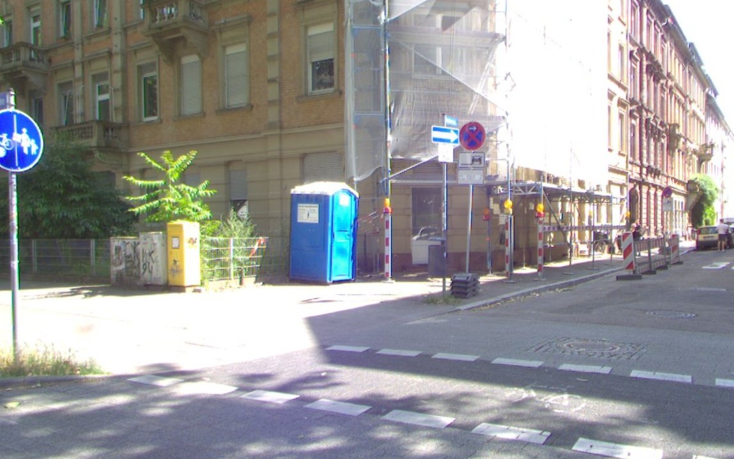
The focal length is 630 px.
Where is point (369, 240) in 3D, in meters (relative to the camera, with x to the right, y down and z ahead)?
(0.10, 0.30, 17.61)

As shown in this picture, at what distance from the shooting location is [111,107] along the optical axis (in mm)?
25818

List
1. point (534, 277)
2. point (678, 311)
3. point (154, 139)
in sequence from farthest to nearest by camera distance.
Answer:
1. point (154, 139)
2. point (534, 277)
3. point (678, 311)

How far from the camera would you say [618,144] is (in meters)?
32.7

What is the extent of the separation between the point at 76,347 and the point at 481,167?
26.7 feet

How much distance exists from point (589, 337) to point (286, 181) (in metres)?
13.0

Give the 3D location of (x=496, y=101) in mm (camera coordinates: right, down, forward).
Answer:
(3315, -3152, 15849)

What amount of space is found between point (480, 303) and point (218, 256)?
7088mm

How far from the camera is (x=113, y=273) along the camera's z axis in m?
14.0

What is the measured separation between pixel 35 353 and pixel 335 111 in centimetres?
1246

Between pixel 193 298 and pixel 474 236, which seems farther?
pixel 474 236

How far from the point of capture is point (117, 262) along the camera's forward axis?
45.6 ft

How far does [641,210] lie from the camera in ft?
122

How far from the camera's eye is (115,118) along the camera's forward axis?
2431cm

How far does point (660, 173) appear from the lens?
4107cm

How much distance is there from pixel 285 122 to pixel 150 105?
7.56m

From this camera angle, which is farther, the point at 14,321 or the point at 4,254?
the point at 4,254

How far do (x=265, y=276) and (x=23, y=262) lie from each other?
7075 mm

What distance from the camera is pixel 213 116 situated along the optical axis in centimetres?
2151

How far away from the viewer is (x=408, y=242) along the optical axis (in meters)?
17.9

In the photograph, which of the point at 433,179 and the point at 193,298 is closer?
the point at 193,298

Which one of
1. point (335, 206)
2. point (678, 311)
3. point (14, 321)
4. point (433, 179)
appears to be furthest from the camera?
point (433, 179)

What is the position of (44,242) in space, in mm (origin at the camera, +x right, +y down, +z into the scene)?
(-8965, 351, 18004)
